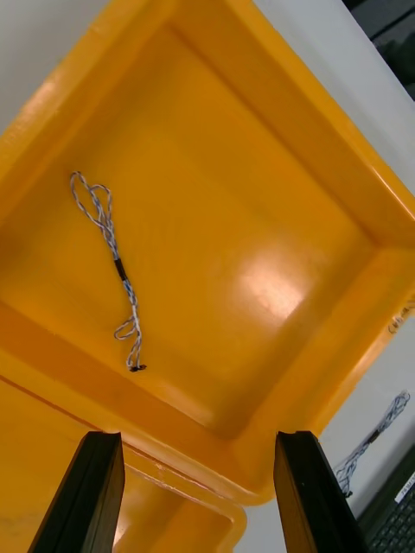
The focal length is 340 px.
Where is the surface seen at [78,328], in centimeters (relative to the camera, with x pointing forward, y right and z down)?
(29.7, -10.6, 4.6)

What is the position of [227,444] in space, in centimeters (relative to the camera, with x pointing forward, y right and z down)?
(35.2, 2.9, 17.5)

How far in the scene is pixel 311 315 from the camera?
0.36 m

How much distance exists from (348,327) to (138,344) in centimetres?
20.7

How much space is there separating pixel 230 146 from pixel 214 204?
0.05 m

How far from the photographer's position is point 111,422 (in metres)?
0.25

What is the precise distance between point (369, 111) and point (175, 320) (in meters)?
0.28

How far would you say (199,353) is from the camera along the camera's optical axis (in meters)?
0.33

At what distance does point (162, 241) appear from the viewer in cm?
30.5

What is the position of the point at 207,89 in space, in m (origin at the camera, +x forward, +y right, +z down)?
(0.293, 0.006, -0.162)

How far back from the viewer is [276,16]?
29.8cm

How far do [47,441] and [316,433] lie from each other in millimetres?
242

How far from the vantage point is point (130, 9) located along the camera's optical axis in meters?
0.21

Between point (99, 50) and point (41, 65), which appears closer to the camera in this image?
point (99, 50)

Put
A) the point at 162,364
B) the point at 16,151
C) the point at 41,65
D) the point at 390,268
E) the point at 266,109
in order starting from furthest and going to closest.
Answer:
1. the point at 390,268
2. the point at 162,364
3. the point at 266,109
4. the point at 41,65
5. the point at 16,151

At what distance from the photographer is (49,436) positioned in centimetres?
30.7

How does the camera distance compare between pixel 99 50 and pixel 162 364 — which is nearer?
pixel 99 50

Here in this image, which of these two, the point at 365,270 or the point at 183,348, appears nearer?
the point at 183,348

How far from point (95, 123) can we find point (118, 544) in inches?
15.87

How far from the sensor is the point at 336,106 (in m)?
0.26

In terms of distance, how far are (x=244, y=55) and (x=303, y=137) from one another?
8.4cm

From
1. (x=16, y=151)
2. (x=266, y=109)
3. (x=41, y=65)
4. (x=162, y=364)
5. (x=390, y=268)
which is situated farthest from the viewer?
(x=390, y=268)

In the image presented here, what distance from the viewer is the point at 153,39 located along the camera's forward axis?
26.8 cm
